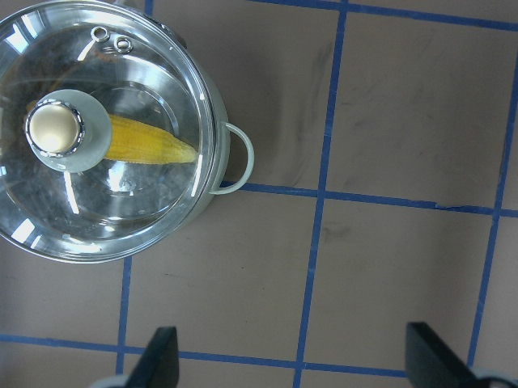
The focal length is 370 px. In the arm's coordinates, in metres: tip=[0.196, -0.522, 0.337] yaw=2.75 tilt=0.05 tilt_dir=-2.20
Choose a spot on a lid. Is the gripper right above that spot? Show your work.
Lid: pixel (146, 186)
Going straight down, the gripper lands at: (268, 227)
Gap right in the picture ~ -0.143 m
Gap up in the picture ~ 0.058 m
Picture right, in the arm's axes = (cos(yaw), sin(yaw)) = (cos(2.75), sin(2.75)) = (-0.924, 0.382)
Picture up, in the arm's axes = (-sin(yaw), cos(yaw)) = (-0.382, -0.924)
Move = gap right * picture right + gap up * picture up = -0.143 * (-0.924, 0.382) + 0.058 * (-0.382, -0.924) = (0.110, -0.108) m
New position = tip + move = (0.196, -0.522) + (0.110, -0.108) = (0.306, -0.630) m
Length of the move = sqrt(0.110**2 + (-0.108)**2) = 0.154 m
Lined up (within 0.02 m)? 0.154 >= 0.02, so no
